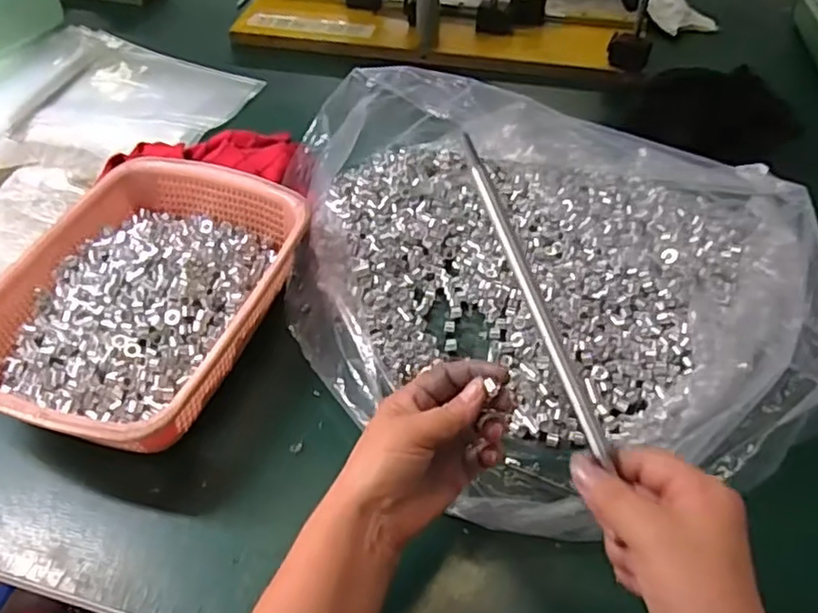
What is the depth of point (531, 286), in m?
0.39
